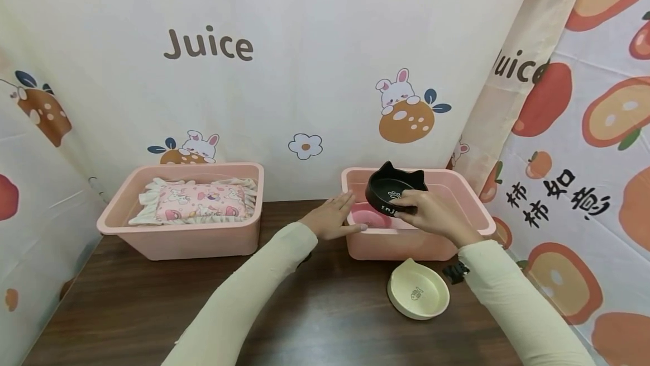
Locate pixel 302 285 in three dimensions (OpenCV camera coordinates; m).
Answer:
(-0.052, 0.262, 0.605)

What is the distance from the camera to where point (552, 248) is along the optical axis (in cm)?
50.2

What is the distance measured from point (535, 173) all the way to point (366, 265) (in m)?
0.42

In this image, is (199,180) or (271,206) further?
(271,206)

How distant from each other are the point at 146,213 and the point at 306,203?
0.42m

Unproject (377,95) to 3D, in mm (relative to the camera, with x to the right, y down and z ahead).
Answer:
(117, -215, 578)

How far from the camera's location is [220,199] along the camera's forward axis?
0.59 metres

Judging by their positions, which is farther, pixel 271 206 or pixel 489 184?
pixel 271 206

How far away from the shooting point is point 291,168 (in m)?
0.69

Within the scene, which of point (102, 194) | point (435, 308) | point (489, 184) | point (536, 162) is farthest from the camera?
point (102, 194)

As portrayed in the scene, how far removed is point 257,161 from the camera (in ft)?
2.23

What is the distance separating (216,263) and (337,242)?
320 millimetres

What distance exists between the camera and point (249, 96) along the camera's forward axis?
1.809 ft

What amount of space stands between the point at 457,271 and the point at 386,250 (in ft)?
0.70

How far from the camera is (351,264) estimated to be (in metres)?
0.66

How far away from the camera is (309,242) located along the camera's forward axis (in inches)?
16.96

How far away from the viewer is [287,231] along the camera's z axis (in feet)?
1.40

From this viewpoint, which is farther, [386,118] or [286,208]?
[286,208]

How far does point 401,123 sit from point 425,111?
0.06 meters

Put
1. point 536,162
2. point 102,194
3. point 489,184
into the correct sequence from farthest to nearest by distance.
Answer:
point 102,194
point 489,184
point 536,162

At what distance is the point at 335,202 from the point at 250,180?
26.1 centimetres

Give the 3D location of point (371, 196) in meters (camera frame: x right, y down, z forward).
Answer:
(0.096, 0.031, 0.545)

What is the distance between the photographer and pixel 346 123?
61.6 centimetres
